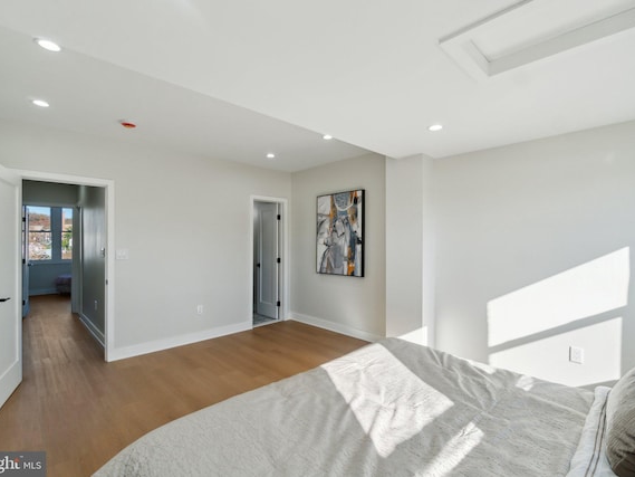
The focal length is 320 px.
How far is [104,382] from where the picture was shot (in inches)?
121

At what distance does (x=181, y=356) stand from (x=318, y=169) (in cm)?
316

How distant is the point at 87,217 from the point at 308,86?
491 cm

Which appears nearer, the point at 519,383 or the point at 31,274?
the point at 519,383

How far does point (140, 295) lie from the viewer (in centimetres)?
386

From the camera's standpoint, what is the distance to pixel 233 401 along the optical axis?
4.85 feet

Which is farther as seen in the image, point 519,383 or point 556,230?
point 556,230

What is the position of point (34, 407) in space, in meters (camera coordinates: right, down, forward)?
(-2.29, 1.36, 2.63)

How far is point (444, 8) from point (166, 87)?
78.9 inches

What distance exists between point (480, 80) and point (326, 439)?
2067 mm

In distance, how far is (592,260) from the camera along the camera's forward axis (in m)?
2.62

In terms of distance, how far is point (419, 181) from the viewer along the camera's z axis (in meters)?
3.48

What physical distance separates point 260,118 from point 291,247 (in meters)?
2.72

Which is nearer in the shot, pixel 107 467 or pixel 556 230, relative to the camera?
pixel 107 467

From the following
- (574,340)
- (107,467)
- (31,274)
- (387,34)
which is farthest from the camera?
(31,274)

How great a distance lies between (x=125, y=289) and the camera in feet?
12.3

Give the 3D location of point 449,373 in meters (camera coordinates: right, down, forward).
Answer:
(0.75, 0.76, 1.77)

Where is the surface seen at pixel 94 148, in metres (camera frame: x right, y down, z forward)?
(-2.46, -1.00, 3.57)

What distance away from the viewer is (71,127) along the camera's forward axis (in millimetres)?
3328

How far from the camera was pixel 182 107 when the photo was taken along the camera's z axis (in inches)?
110

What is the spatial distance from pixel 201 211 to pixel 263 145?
1308mm

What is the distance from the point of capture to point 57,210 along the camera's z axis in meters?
8.28

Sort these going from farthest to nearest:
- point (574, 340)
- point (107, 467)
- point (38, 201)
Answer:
point (38, 201)
point (574, 340)
point (107, 467)
